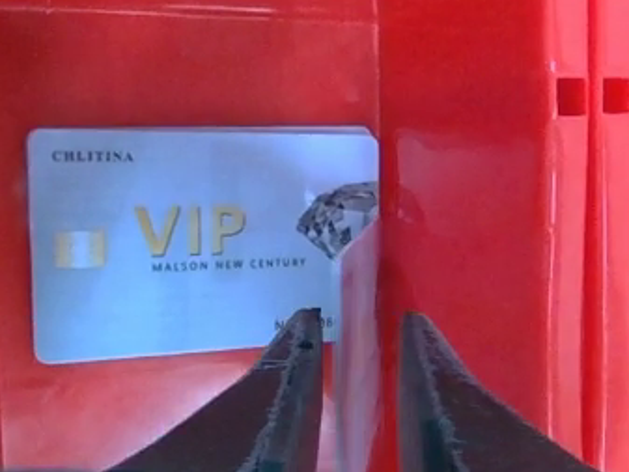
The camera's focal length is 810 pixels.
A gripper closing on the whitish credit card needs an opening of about 0.069 m.
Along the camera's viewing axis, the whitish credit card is 0.196 m out.
